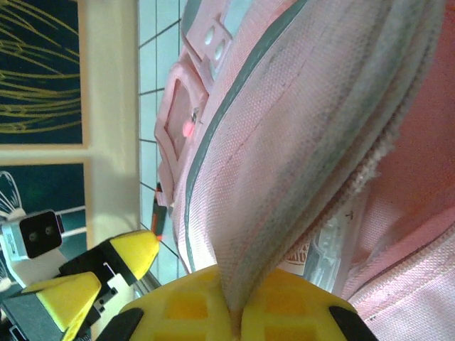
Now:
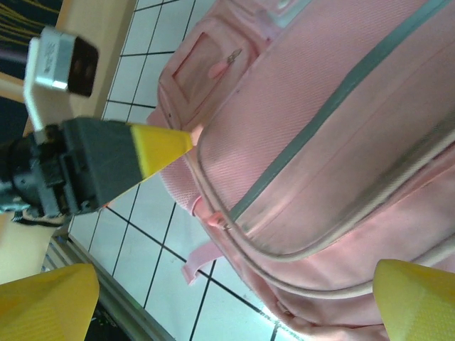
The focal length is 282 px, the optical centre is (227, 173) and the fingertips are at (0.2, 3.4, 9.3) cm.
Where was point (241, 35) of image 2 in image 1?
[200, 86]
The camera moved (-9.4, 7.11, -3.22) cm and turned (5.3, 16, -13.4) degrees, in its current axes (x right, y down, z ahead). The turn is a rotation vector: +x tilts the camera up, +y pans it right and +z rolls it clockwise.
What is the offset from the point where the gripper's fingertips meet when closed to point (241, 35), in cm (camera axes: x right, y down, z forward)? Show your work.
In image 1: (200, 86)
Lens distortion: small
Without the rotation = (200, 86) rotated by (-5.3, -16, 13.4) degrees = (138, 96)
Disparity in x = 138 - 241 = -103 px
Pixels from centre = 138 - 227 = -89 px
Depth = (focal length * move right - pixels from centre * move ahead) / disparity = (282 * (-9.4) - (-89) * (-3.22)) / (-103) = (-2650.8 - 286.58) / (-103) = -2937.38 / (-103) = 28.5 cm
Right of the camera: about 1.4 cm
Down from the camera: about -14.1 cm
From the fingertips = (right, down, depth) - fingertips = (1.4, -14.1, 28.5) - (0.2, 3.4, 9.3) = (1.2, -17.5, 19.2) cm
Would the fingertips close on that exact spot? no
